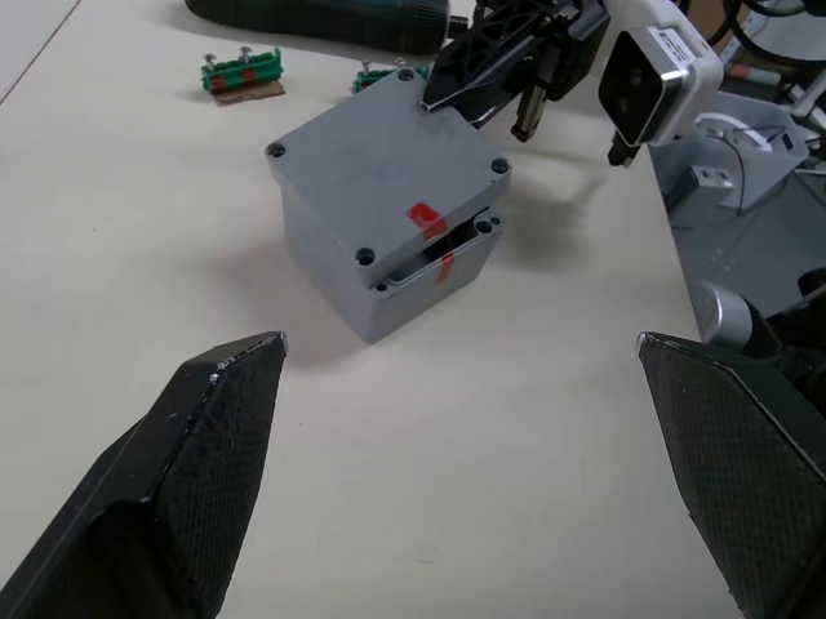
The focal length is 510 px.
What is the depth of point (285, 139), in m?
0.210
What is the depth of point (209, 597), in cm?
6.7
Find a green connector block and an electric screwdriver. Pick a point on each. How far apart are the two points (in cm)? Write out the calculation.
Green connector block: pixel (236, 74), depth ≈ 29.7 cm
Electric screwdriver: pixel (403, 26), depth ≈ 32.9 cm
Difference across the image ≈ 10.8 cm
Depth difference = 32.9 - 29.7 = 3.2 cm
Total distance = √(difference across the image² + depth difference²) = √(10.8² + 3.2²) = 11.3 cm
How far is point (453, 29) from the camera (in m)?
0.344
